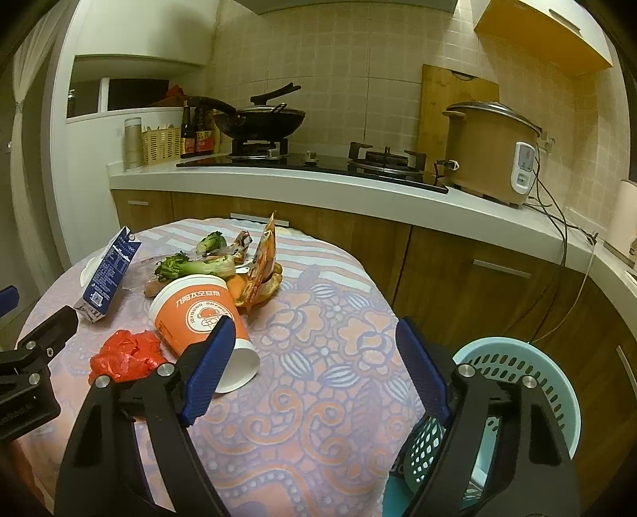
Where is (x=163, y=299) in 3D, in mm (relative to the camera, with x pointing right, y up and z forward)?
(-156, -41, 210)

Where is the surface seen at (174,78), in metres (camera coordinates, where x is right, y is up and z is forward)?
(-0.830, 1.038, 0.939)

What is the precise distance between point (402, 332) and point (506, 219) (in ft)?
1.235

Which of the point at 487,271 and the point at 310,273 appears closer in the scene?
the point at 310,273

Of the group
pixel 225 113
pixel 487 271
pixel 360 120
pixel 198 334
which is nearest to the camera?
pixel 198 334

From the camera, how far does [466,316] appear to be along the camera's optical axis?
1.457 ft

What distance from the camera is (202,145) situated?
0.943m

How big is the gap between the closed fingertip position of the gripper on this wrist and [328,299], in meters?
0.165

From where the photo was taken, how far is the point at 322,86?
32.27 inches

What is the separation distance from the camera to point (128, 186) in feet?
1.985

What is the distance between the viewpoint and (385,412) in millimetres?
174

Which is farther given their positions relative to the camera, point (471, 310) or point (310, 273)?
point (471, 310)

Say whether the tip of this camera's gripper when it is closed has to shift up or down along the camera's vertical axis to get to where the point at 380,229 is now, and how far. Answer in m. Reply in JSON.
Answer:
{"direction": "up", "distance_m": 0.089}

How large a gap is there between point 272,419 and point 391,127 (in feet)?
3.182

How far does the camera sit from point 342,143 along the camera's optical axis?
35.89 inches

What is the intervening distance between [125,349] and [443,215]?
0.454 metres

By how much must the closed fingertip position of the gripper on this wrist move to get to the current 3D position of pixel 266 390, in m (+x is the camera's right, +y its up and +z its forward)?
(-0.045, -0.075, 0.054)

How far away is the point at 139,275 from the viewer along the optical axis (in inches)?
12.12

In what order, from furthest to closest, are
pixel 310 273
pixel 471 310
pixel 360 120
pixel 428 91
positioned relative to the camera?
pixel 360 120 > pixel 428 91 > pixel 471 310 > pixel 310 273

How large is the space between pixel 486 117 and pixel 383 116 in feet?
1.621

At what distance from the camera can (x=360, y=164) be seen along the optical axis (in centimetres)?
61.4

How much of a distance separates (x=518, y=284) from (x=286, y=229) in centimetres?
48.9

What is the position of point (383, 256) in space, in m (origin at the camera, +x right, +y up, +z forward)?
(0.124, 0.005, 0.453)

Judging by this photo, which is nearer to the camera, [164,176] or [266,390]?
[266,390]

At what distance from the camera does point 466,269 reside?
40.4 centimetres

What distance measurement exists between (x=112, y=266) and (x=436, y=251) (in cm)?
51.0

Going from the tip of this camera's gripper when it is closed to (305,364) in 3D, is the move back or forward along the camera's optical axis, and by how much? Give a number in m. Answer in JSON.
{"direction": "forward", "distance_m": 0.083}
